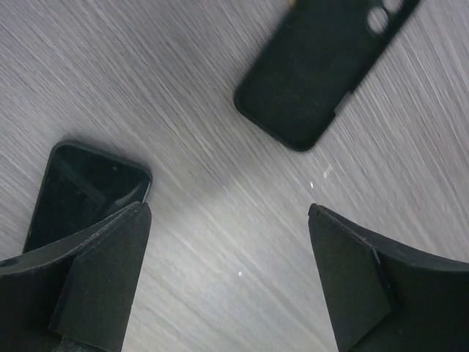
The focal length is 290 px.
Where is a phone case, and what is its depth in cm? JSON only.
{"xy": [323, 73], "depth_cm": 21.5}
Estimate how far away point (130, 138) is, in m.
0.210
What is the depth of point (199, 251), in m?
0.245
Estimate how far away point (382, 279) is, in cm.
7.8
